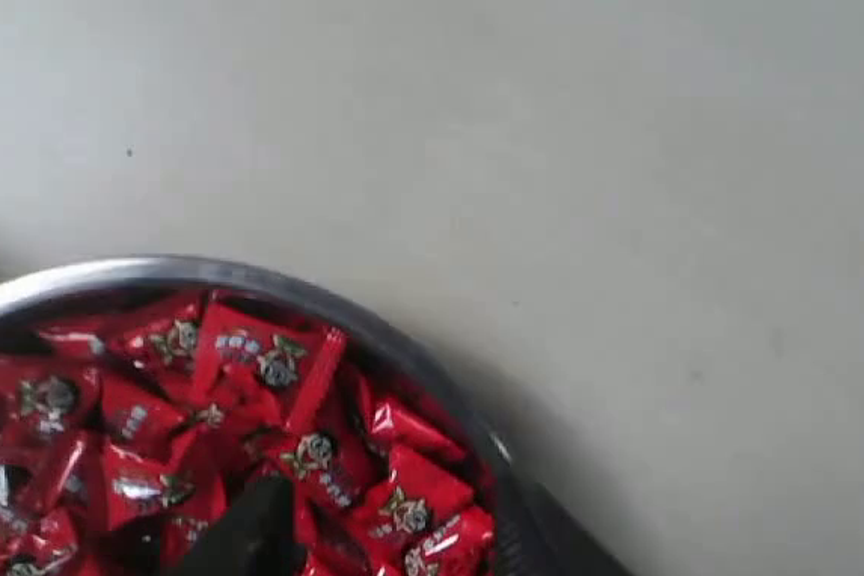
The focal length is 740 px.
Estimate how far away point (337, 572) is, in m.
0.224
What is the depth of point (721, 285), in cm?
23.2
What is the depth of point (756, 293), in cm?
23.1
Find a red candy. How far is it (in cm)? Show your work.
Location: (442, 561)
Edges: (409, 549), (474, 572)
Span in the image = √((474 − 409)² + (572 − 549)²) = 69 px
Actual span ≈ 2.0 cm
Distance = focal length × actual span / span in the image = 740 × 2.0 / 69 = 21.4 cm
